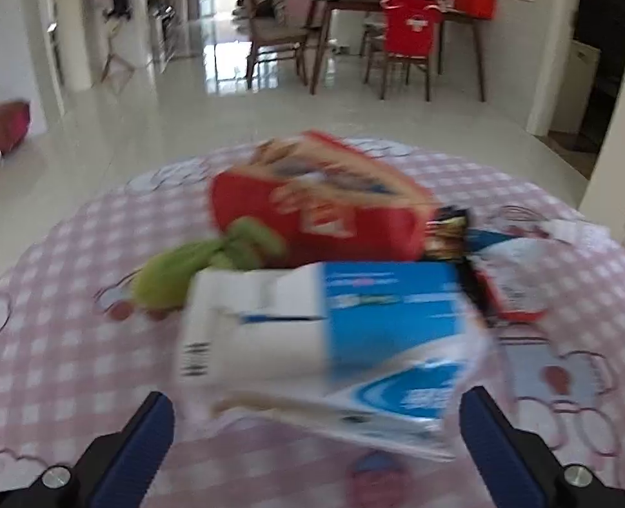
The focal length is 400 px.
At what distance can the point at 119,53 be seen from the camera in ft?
10.643

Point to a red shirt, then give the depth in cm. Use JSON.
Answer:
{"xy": [409, 24], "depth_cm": 217.9}

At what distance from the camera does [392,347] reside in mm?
139

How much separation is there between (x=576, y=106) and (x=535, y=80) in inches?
18.15

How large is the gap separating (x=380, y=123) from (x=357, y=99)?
444 millimetres

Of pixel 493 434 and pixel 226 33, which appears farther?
pixel 226 33

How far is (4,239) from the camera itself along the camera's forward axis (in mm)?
1387

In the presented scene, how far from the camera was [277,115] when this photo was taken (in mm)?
2288

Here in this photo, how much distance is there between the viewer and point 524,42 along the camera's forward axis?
2123 millimetres

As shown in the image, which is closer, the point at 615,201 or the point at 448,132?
the point at 615,201

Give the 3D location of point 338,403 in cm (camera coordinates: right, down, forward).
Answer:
(0.9, 5.2, 13.3)

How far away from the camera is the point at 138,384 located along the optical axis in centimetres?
17.9

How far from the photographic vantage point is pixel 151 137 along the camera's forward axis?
2090 millimetres

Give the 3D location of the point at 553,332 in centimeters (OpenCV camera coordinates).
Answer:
(15.2, 4.7, 21.3)

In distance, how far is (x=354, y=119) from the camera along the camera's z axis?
7.410ft

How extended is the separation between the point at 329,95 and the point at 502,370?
2.663 metres

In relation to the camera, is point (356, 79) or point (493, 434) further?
point (356, 79)

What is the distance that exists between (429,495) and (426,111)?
8.573ft
